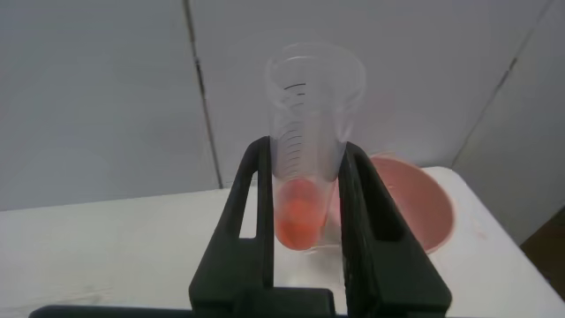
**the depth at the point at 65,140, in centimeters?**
around 35 cm

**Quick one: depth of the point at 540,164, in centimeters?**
around 53 cm

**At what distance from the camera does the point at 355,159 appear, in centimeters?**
around 11 cm

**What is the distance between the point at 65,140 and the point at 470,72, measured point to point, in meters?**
around 0.52 m

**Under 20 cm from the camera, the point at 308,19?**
no

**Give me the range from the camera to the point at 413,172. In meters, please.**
around 0.38 m

